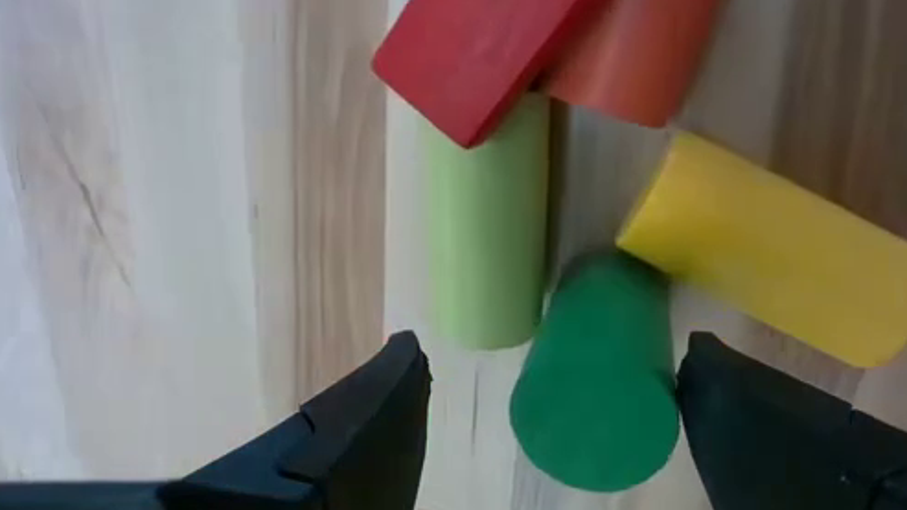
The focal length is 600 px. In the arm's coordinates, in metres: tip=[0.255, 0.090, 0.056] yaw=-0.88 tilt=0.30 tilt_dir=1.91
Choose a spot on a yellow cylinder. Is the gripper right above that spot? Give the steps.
Yellow cylinder: pixel (786, 266)
Where the gripper would land: (552, 365)
Offset right in the image ≈ 0.042 m
Offset up in the image ≈ 0.015 m
Image right, in the arm's axes = (cos(yaw), sin(yaw)) = (cos(-0.88), sin(-0.88)) = (0.637, -0.771)
Image up, in the arm's axes = (-sin(yaw), cos(yaw)) = (0.771, 0.637)
Move = offset right · image right + offset up · image up = 0.042 · (0.637, -0.771) + 0.015 · (0.771, 0.637) = (0.038, -0.023) m
Target = tip + move = (0.255, 0.090) + (0.038, -0.023) = (0.293, 0.067) m
Distance to move = √(0.038² + (-0.023)²) = 0.044 m
Lined up (within 0.02 m)? 0.044 ≥ 0.02, so no
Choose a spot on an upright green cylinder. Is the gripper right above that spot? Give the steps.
Upright green cylinder: pixel (597, 393)
Where the gripper would land: (552, 365)
Offset right in the image ≈ 0.009 m
Offset up in the image ≈ -0.002 m
Image right, in the arm's axes = (cos(yaw), sin(yaw)) = (cos(-0.88), sin(-0.88)) = (0.637, -0.771)
Image up, in the arm's axes = (-sin(yaw), cos(yaw)) = (0.771, 0.637)
Move = offset right · image right + offset up · image up = 0.009 · (0.637, -0.771) + (-0.002) · (0.771, 0.637) = (0.004, -0.008) m
Target = tip + move = (0.255, 0.090) + (0.004, -0.008) = (0.259, 0.082) m
Distance to move = √(0.004² + (-0.008)²) = 0.009 m
Lined up (within 0.02 m)? 0.009 < 0.02, so yes
